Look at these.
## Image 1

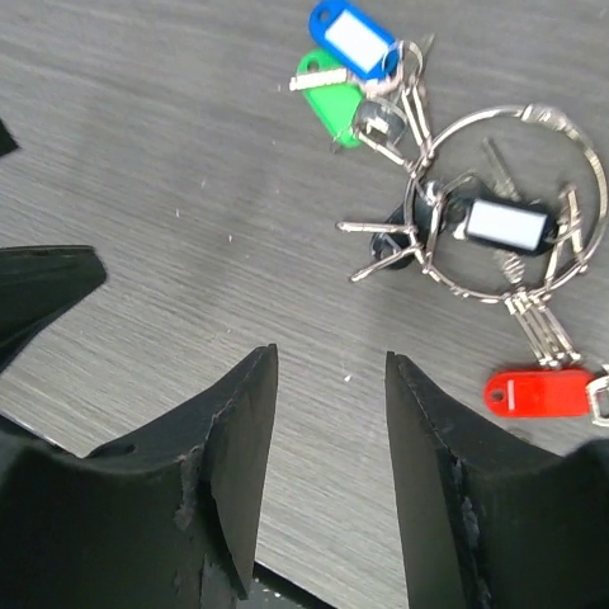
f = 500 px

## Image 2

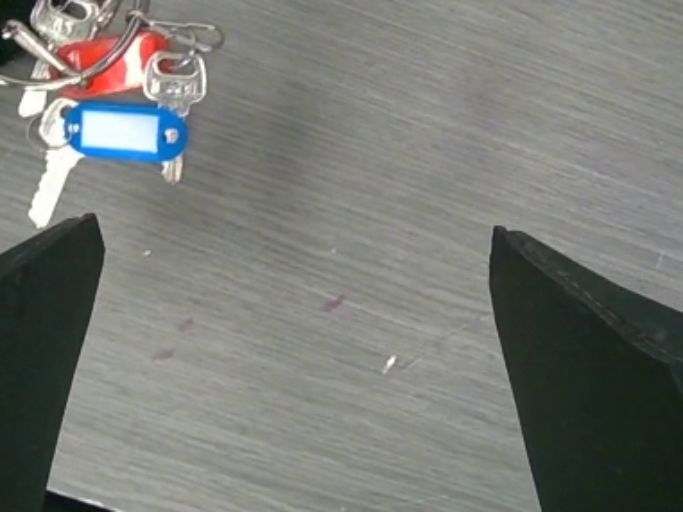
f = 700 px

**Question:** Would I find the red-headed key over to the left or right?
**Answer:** left

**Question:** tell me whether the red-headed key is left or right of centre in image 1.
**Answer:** right

